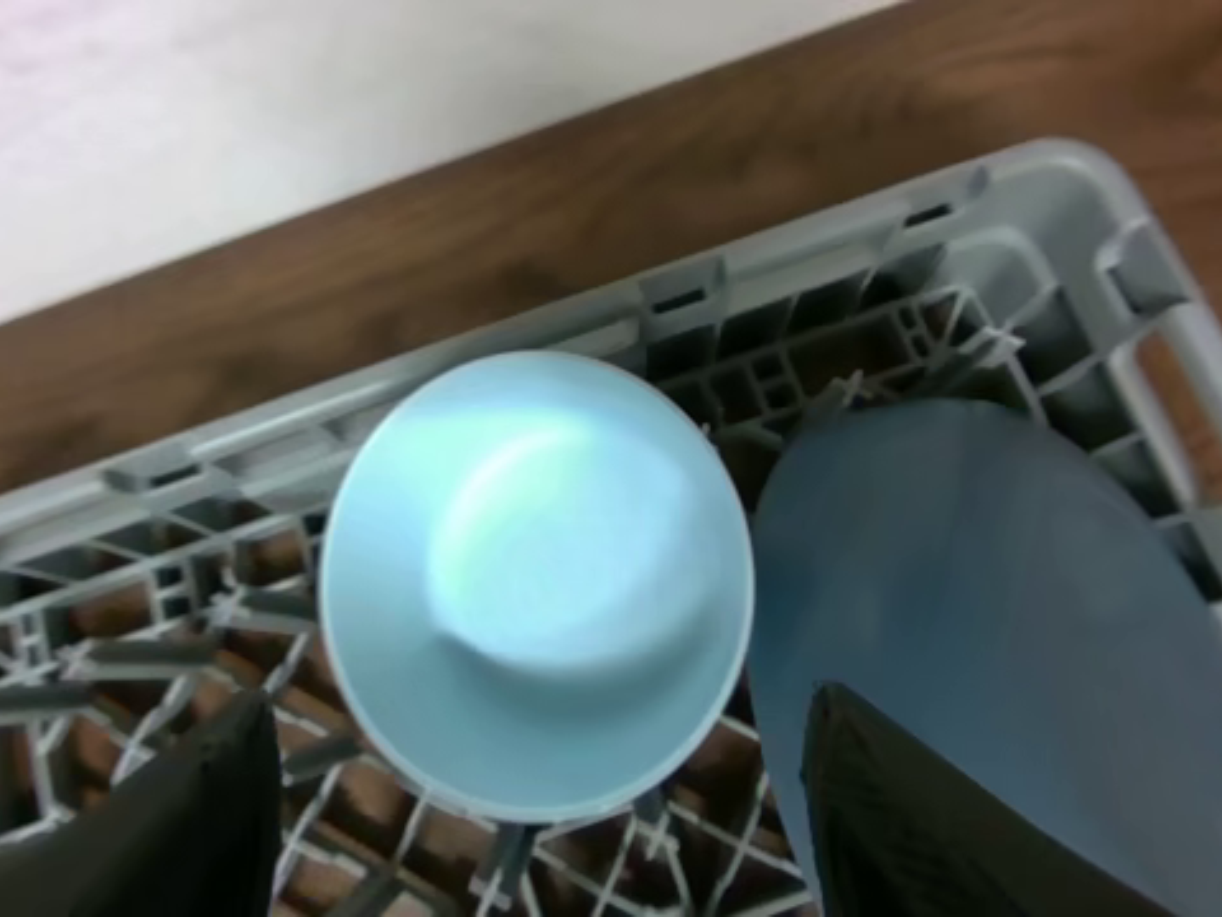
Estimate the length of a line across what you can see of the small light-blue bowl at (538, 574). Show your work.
True size ≈ 12.0 cm
Edge pixels: (537, 352), (537, 821)
Size in the image = 821 - 352 = 469 px
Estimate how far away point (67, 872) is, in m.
0.061
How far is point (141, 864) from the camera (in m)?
0.067
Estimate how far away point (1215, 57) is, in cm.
39.2
